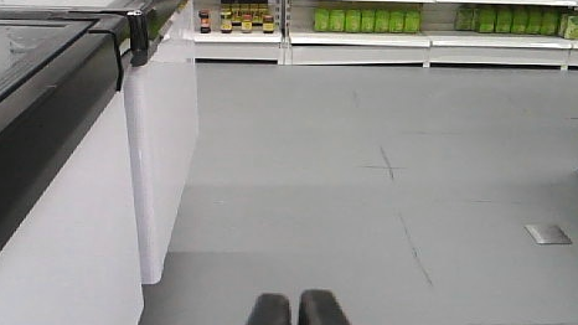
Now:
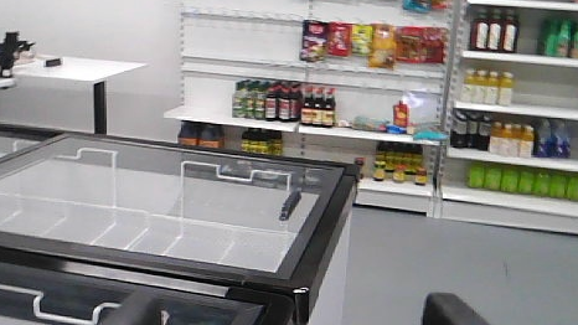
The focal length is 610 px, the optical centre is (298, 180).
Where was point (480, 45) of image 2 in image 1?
out of view
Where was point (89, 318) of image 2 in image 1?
out of view
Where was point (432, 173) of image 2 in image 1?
[279, 23]
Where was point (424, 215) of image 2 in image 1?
[276, 63]
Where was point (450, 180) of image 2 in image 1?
[298, 27]
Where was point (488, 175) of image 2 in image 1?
[332, 17]
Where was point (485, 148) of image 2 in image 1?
out of view
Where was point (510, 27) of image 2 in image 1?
out of view
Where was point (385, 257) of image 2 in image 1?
[240, 100]
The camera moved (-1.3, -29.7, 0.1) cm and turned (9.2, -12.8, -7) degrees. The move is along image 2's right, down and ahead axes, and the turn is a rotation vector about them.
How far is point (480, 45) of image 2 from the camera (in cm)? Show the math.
Same point in image 1: out of view, so can't triangulate
Depth ~ 361.7 cm
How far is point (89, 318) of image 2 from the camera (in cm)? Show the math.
Same point in image 1: out of view, so can't triangulate
Depth ~ 97.6 cm
